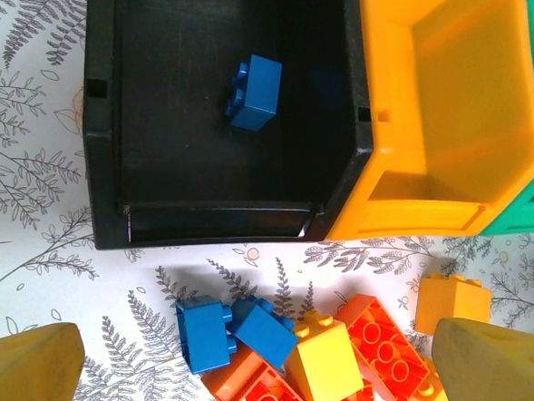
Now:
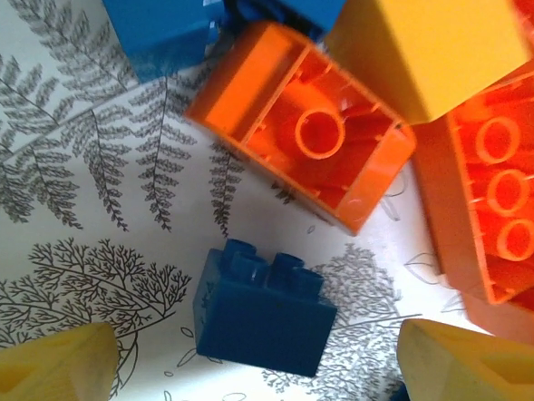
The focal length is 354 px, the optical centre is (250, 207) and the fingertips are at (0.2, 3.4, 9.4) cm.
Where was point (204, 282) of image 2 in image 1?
out of view
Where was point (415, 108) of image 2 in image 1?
out of view
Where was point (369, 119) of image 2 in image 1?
[292, 400]
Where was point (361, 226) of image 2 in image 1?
out of view
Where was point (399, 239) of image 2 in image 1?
out of view
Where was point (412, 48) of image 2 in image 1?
[312, 379]
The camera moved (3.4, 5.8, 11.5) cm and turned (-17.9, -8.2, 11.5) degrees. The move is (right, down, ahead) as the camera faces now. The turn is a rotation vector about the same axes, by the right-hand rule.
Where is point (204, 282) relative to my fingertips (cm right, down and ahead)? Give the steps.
Match in image 1: out of view, so can't triangulate
Depth ~ 10.1 cm
Right of the camera = (x - centre x) * depth / focal length = (204 - 250) * 10.1 / 354 = -1.3 cm
Down from the camera = (y - centre y) * depth / focal length = (282 - 207) * 10.1 / 354 = 2.1 cm
From the fingertips = (right, down, depth) - fingertips = (-1.3, 2.1, 10.1) - (0.2, 3.4, 9.4) = (-1.5, -1.3, 0.7) cm
Between the fingers? maybe
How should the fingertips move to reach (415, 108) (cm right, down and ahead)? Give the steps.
Match in image 1: out of view, so can't triangulate
Depth ~ 8.8 cm
Right of the camera = (x - centre x) * depth / focal length = (415 - 250) * 8.8 / 354 = 4.1 cm
Down from the camera = (y - centre y) * depth / focal length = (108 - 207) * 8.8 / 354 = -2.5 cm
From the fingertips = (right, down, depth) - fingertips = (4.1, -2.5, 8.8) - (0.2, 3.4, 9.4) = (3.9, -5.9, -0.6) cm
Between the fingers? no
